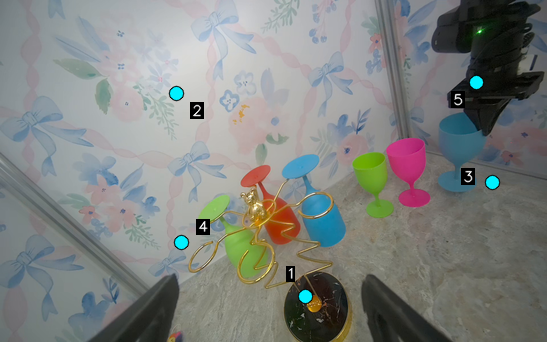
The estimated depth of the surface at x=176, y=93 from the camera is 0.588 m.
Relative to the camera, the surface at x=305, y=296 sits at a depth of 0.463 m.
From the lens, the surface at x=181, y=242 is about 0.723 m away.
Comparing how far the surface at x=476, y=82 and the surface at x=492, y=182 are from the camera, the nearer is the surface at x=476, y=82.
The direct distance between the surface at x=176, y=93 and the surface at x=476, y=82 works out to 0.701 m.
